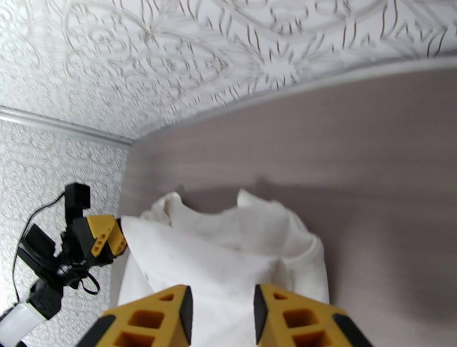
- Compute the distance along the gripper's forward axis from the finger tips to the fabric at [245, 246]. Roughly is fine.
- 7 cm or so.
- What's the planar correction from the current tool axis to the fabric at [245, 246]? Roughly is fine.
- The gripper should go 1 cm right and 4 cm down.
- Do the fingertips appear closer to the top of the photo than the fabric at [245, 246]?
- No.
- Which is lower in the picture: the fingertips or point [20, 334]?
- Point [20, 334] is lower in the picture.
